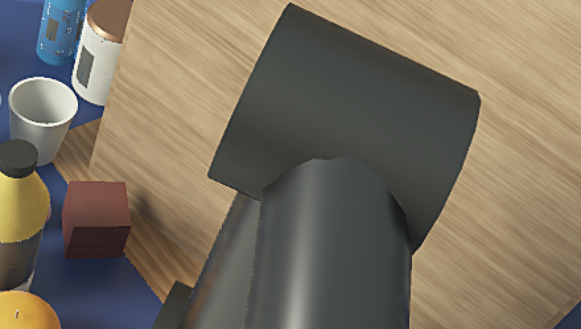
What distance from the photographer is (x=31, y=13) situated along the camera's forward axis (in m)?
1.100

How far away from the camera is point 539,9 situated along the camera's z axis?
586 mm

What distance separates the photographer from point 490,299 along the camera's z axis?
748mm

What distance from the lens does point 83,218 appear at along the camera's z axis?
86.8cm

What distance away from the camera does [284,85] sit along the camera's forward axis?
1.252ft

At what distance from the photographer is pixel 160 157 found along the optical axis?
0.889 metres

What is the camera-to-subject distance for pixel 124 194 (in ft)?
2.955

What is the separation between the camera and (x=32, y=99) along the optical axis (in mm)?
947

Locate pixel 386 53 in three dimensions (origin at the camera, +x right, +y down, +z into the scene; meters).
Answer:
(0.044, -0.052, 0.410)

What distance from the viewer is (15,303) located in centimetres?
77.1
